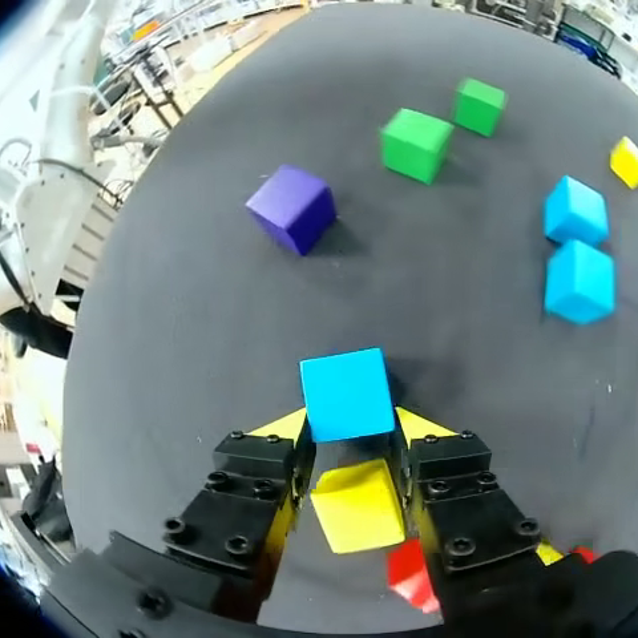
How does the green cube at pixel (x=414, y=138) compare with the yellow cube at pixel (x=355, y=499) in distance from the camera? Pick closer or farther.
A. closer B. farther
B. farther
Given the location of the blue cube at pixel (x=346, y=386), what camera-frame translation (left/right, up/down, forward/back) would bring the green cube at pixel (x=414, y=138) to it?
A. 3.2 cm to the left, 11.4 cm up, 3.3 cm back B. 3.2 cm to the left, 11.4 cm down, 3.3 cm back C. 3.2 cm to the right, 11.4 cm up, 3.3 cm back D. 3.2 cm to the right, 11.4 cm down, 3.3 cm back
B. 3.2 cm to the left, 11.4 cm down, 3.3 cm back
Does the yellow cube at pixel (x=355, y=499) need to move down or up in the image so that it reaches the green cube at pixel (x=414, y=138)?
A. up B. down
A. up
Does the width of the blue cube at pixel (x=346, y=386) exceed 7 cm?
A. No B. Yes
A. No
